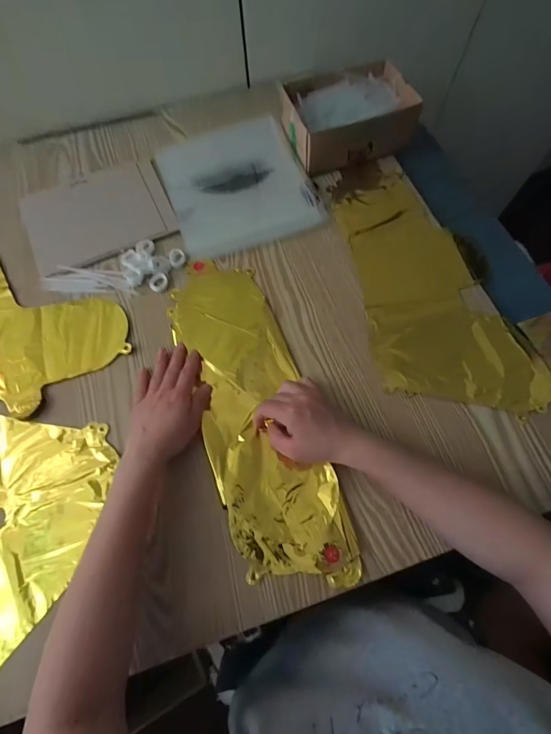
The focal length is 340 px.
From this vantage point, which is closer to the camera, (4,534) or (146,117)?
(4,534)

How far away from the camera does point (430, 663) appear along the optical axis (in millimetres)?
243

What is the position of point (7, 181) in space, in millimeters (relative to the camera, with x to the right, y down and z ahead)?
(-451, -313, 576)

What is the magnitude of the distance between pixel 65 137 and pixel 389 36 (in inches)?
22.60

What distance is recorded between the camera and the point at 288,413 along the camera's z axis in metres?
0.368

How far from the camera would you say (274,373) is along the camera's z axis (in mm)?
434

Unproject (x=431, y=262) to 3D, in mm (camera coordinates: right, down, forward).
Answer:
(223, -150, 490)

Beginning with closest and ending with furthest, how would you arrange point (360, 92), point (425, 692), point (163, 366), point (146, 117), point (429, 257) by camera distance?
point (425, 692), point (163, 366), point (429, 257), point (360, 92), point (146, 117)

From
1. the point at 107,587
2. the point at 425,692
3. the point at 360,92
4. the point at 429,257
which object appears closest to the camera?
the point at 425,692

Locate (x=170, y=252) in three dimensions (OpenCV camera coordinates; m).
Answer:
(-0.153, -0.168, 0.500)

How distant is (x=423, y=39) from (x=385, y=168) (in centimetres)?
18.1

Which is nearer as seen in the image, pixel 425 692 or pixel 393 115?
pixel 425 692

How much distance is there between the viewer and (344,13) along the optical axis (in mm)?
550

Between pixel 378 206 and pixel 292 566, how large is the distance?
0.505m

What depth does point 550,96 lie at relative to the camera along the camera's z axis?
38.9cm

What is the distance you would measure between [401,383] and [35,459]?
0.454 m

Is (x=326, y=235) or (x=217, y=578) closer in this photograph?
(x=217, y=578)

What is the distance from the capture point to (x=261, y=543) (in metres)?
0.363

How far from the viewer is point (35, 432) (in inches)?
16.49

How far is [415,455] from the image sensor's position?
38.8 cm

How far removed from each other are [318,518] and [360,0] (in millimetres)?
754

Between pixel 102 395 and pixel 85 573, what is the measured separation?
20.6cm

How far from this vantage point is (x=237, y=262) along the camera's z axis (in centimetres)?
50.2
